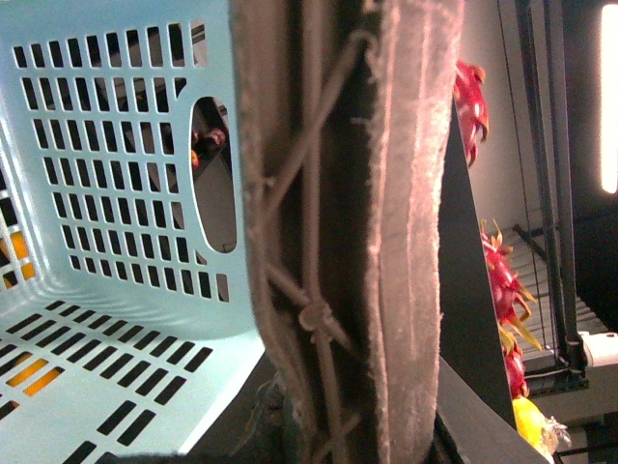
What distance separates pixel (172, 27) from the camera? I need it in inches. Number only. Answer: 9.4
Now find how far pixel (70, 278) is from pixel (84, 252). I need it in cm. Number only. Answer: 3.3
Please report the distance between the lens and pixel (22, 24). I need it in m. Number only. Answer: 0.250
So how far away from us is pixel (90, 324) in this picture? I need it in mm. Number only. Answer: 306
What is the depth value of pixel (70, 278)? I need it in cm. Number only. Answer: 33.5
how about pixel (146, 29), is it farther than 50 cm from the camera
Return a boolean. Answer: False
